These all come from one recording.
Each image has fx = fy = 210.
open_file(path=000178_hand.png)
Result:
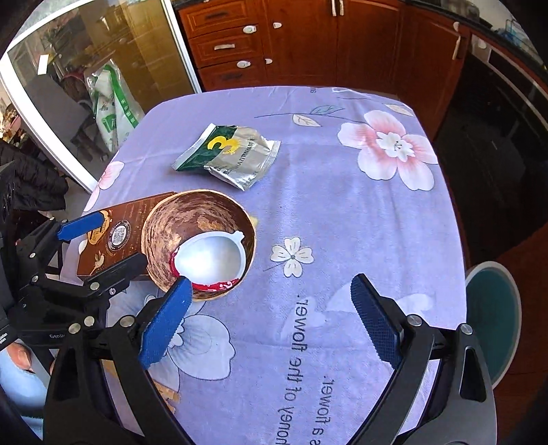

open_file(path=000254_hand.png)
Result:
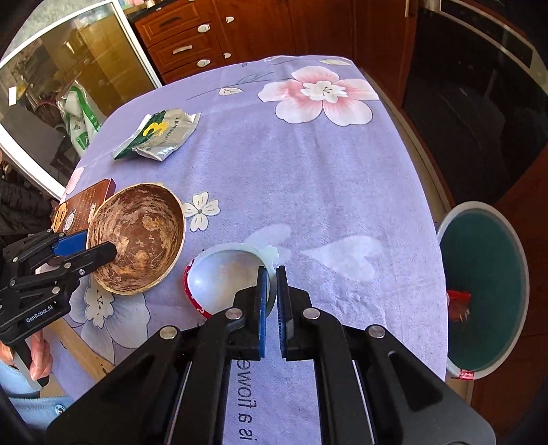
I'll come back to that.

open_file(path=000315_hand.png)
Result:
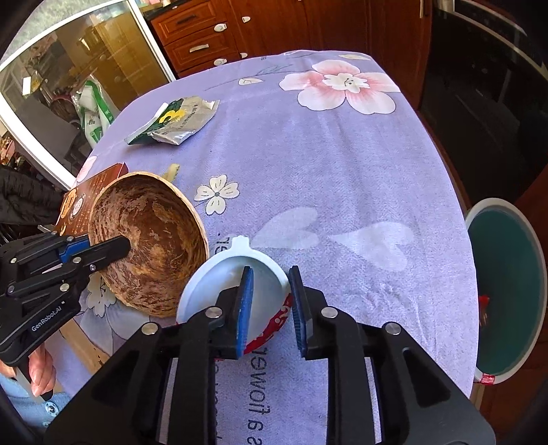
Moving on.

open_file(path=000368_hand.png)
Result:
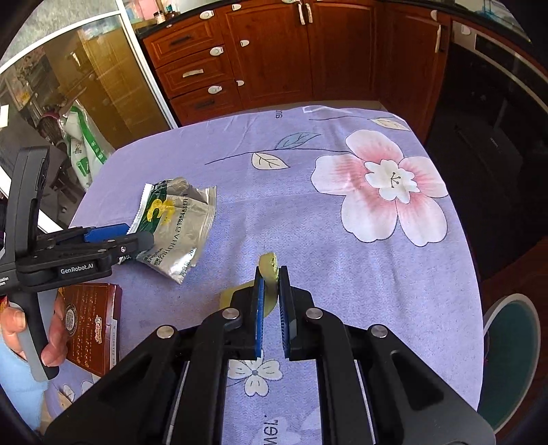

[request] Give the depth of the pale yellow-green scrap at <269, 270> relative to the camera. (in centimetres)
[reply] around 10.5cm
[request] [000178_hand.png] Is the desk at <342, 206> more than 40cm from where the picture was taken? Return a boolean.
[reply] false
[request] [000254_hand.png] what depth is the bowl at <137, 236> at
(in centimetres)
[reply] around 16.9cm
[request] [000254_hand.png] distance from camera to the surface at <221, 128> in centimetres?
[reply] around 23.1cm
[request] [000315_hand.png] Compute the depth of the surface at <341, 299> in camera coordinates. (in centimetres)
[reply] around 11.5cm
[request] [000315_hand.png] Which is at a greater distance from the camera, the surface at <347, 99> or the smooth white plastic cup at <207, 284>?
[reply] the surface at <347, 99>
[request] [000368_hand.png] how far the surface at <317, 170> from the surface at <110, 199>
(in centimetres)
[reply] around 30.8cm
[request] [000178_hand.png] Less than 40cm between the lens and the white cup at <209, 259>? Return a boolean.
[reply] true
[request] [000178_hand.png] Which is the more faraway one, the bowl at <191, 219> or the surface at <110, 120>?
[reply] the surface at <110, 120>
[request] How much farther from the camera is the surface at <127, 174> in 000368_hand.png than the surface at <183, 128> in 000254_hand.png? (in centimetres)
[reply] 4.0cm
